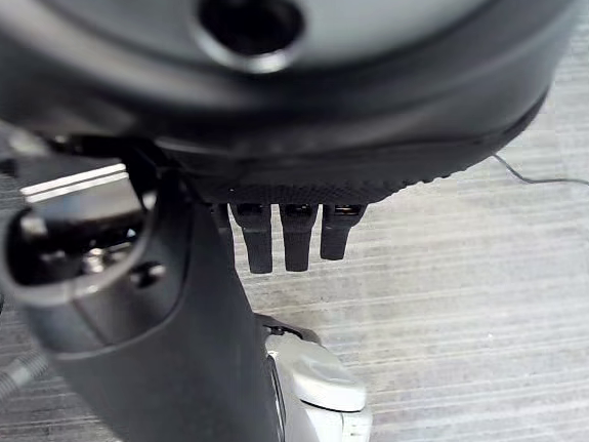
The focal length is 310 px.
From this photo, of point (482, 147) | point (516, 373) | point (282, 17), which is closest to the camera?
point (282, 17)

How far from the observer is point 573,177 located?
2.405 ft

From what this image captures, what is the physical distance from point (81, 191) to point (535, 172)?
90.7 cm

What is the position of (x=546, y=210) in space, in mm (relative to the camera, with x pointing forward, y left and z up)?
(717, -574, 22)

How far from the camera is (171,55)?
4.8cm

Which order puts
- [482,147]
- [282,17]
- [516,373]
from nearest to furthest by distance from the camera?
[282,17] → [482,147] → [516,373]

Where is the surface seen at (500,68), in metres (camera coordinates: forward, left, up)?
(0.054, -0.035, 0.026)

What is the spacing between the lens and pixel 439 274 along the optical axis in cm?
67.6

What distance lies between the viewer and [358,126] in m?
0.057

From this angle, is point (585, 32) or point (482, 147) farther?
point (585, 32)

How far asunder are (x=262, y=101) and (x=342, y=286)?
2.113ft

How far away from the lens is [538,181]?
72.8cm

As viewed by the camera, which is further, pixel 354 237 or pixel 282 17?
pixel 354 237

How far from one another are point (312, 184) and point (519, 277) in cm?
79.2

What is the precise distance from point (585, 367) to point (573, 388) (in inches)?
2.06

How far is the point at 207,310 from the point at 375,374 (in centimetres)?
67.5

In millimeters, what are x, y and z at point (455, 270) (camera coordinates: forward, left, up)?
(680, -352, -109)

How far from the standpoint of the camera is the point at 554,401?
63.1cm

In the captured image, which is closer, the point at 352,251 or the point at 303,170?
the point at 303,170

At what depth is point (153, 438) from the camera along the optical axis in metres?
0.062

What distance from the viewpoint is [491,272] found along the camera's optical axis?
68.3 cm

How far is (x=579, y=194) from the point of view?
726 mm

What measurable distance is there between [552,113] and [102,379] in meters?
0.988
